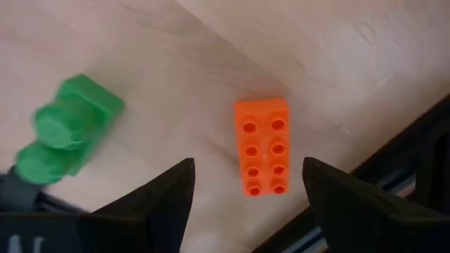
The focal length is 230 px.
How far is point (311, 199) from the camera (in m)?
0.097
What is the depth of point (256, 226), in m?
0.202
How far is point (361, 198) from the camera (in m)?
0.066
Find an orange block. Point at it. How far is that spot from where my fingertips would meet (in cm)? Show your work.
Where the fingertips would meet: pixel (248, 167), depth ≈ 10.9 cm
Orange block: pixel (261, 146), depth ≈ 14.1 cm
Forward = object depth - fingertip depth = 14.1 - 10.9 = 3.2 cm
Right of the fingertips ≈ 1.1 cm
Down from the fingertips ≈ -0.7 cm
Distance = sqrt(forward^2 + right^2 + down^2) = sqrt(3.2^2 + 1.1^2 + (-0.7)^2) = 3.5 cm
